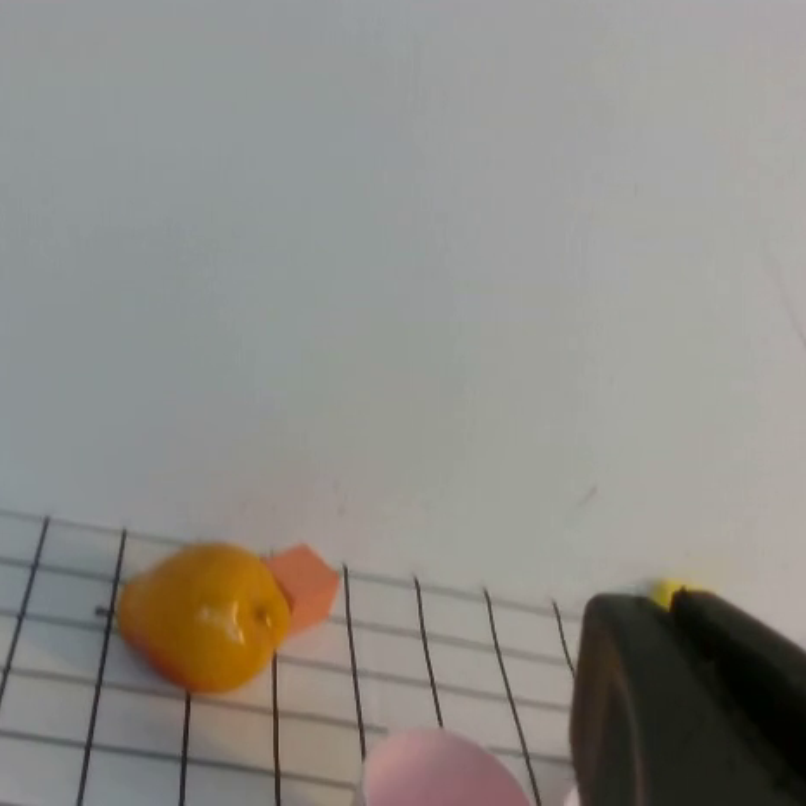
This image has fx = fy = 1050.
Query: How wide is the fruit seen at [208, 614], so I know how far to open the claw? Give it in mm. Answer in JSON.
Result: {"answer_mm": 77}
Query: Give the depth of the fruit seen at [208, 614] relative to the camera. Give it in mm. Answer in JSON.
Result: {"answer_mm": 520}
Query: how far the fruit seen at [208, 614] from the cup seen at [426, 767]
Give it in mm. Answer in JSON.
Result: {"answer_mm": 126}
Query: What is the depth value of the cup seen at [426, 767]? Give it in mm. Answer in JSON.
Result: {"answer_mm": 465}
